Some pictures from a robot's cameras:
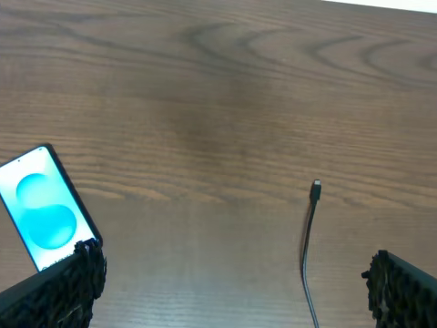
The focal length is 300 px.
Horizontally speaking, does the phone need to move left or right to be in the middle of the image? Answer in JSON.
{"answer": "right"}
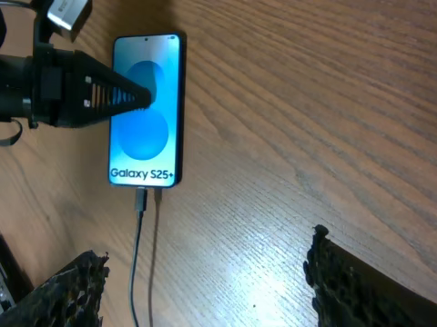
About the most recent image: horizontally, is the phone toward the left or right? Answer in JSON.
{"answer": "left"}
